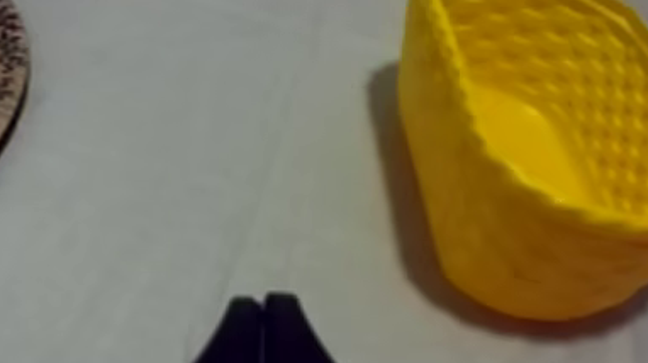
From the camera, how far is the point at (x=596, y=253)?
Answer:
Depth: 27.1 centimeters.
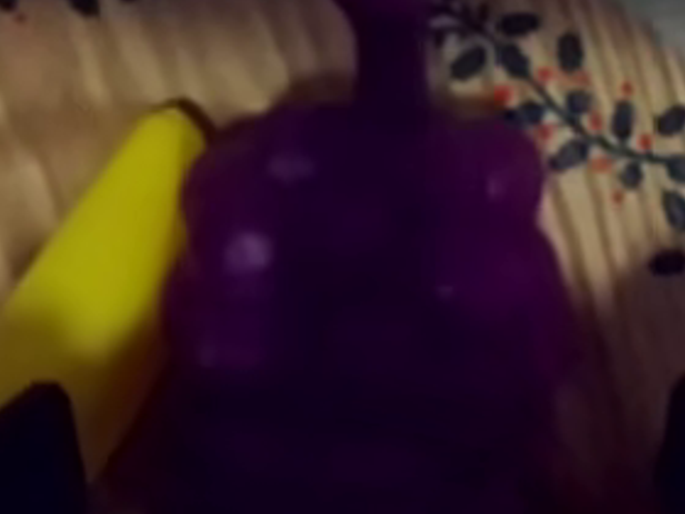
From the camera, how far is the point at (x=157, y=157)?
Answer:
Depth: 15.3 centimeters.
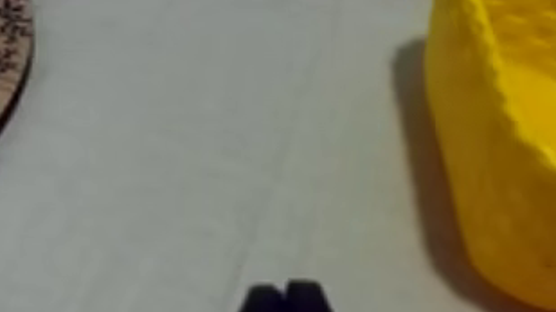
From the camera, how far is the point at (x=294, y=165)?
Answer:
Depth: 36.0 centimeters.
